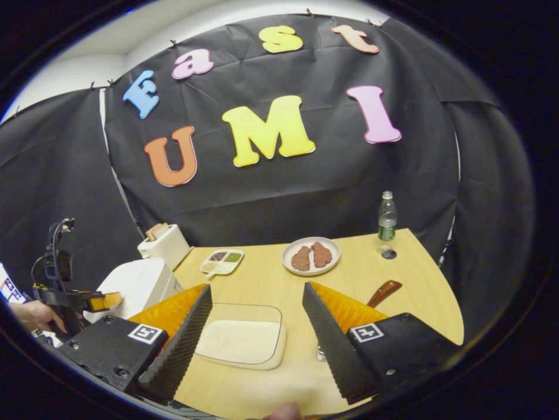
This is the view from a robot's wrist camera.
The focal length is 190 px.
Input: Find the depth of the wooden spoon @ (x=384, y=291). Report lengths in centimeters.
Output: ~21.7 cm.
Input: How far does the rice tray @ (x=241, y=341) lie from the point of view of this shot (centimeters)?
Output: ~31.1 cm.
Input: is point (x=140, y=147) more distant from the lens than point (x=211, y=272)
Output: Yes.
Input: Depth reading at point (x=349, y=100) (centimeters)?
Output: ~64.0 cm.
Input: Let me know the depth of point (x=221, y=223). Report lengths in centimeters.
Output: ~86.9 cm.
